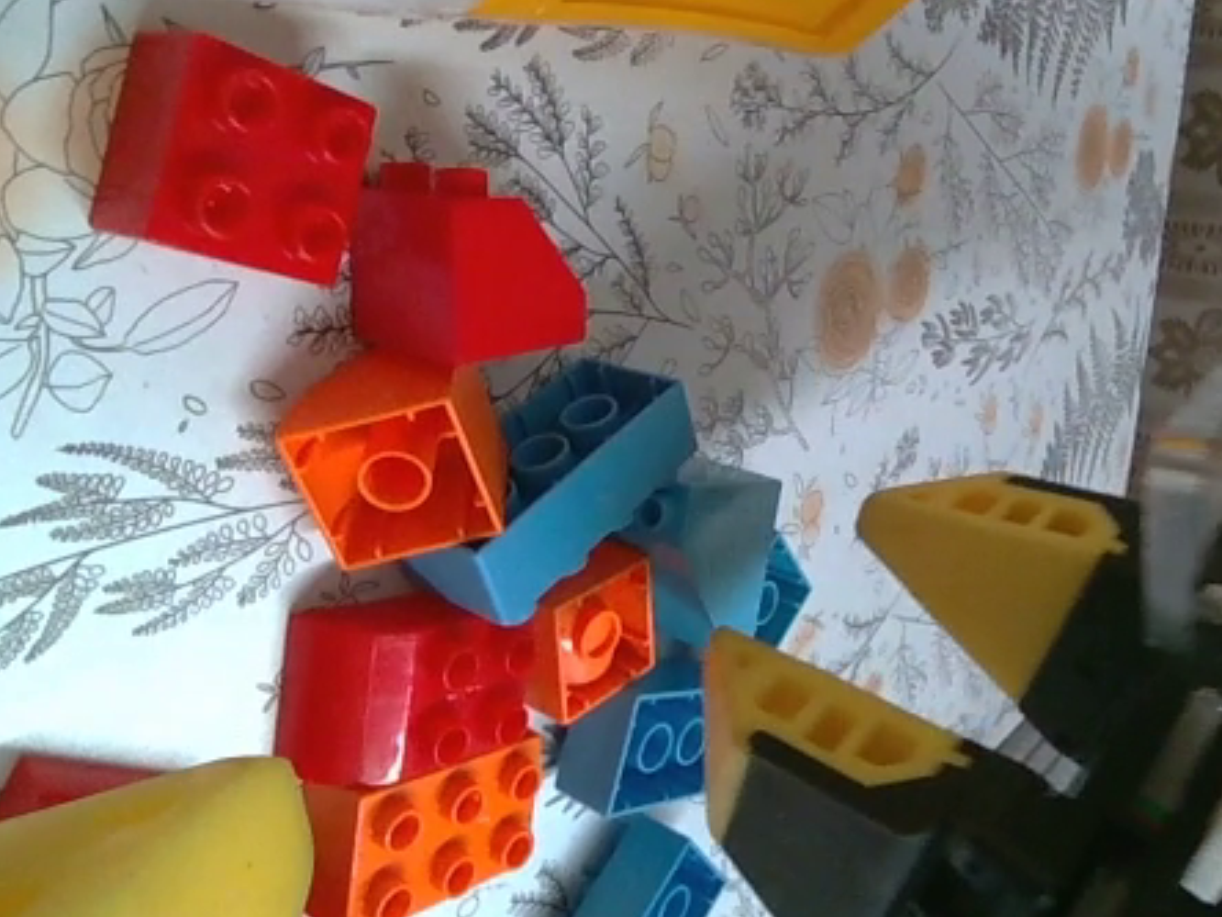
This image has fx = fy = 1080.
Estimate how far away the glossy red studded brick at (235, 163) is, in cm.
16.1
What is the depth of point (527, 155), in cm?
23.1
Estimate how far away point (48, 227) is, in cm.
15.9
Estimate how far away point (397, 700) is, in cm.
20.8
